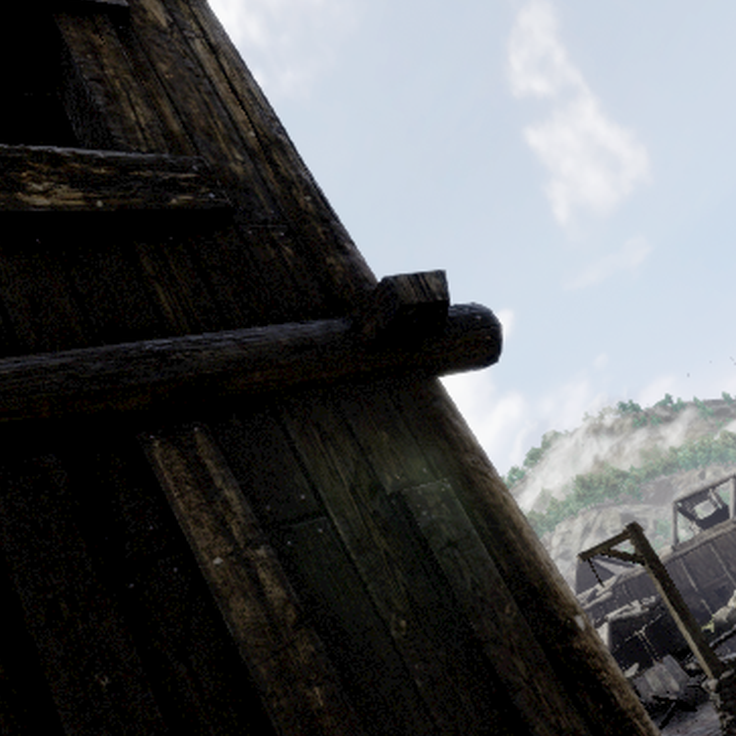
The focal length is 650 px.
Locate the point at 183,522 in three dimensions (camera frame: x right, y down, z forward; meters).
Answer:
(-0.56, 0.49, 1.97)

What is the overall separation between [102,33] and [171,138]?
616mm

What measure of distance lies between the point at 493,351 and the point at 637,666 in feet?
106

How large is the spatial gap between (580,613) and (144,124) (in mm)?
2683

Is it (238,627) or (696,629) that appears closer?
(238,627)

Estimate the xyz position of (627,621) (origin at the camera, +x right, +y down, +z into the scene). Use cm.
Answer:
(1432, 1407, 3278)

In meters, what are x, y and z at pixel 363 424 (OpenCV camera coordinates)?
(-0.01, 0.24, 2.48)

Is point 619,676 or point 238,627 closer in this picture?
point 238,627

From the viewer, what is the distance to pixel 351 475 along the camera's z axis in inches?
91.7

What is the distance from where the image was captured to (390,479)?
2371 millimetres

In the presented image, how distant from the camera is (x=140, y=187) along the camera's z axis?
2.76 m

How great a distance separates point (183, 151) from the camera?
122 inches

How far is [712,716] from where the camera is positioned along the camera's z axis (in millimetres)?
13779

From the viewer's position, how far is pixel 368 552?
7.10ft

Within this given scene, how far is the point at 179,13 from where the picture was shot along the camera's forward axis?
371 centimetres

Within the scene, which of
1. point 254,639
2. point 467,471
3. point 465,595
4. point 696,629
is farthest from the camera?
point 696,629

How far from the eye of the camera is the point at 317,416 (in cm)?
243

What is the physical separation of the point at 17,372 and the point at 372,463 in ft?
3.79

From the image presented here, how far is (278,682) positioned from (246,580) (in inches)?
12.5

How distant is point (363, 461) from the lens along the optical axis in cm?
238

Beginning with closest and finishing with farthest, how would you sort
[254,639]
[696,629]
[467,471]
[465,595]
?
[254,639] < [465,595] < [467,471] < [696,629]

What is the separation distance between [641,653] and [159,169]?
36999 millimetres
